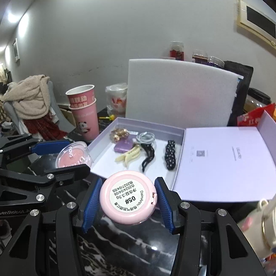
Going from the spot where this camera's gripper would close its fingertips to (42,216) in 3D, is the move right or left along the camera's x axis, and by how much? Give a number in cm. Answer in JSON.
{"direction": "left", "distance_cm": 5.3}

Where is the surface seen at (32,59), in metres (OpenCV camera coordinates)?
(-1.155, -0.918, 0.904)

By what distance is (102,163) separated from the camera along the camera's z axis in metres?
0.335

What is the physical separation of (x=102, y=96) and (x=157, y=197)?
30.99 inches

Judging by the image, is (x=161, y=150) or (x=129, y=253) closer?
(x=129, y=253)

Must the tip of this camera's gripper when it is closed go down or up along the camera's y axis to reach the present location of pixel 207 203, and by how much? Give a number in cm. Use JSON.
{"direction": "down", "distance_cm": 5.6}

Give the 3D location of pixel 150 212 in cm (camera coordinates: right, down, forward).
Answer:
(1.1, 5.8, 9.0)

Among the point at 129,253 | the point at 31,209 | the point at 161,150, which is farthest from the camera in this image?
the point at 161,150

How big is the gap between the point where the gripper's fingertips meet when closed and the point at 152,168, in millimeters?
200

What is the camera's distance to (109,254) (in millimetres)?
158

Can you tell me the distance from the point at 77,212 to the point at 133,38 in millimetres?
673

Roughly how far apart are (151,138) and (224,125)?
21.5 centimetres

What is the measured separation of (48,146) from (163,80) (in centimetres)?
33.4

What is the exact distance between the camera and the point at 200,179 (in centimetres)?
20.3

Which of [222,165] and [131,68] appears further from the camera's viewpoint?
[131,68]

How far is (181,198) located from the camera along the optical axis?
0.186 meters

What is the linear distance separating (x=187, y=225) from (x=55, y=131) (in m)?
1.050

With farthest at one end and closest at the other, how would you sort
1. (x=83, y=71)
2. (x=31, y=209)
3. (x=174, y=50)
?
(x=83, y=71), (x=174, y=50), (x=31, y=209)

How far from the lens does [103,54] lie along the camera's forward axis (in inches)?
23.95

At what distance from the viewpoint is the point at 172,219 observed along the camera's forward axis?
66 millimetres

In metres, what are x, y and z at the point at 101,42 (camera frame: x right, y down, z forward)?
(-0.189, -0.536, 0.566)

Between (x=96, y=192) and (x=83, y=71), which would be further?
(x=83, y=71)

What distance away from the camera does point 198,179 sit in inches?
8.02

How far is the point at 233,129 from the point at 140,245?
1.124ft

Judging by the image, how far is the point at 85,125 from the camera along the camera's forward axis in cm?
36.7

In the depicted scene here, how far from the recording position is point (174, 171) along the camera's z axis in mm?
306

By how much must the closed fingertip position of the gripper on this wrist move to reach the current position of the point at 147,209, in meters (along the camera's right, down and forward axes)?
(0.016, 0.011, -0.038)
